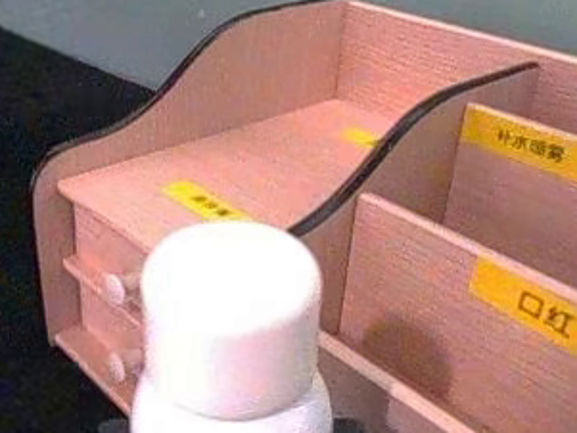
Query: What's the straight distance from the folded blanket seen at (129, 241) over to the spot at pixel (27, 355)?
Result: I'd need a view that shows the folded blanket, and this one doesn't.
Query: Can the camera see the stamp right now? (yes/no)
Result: No.
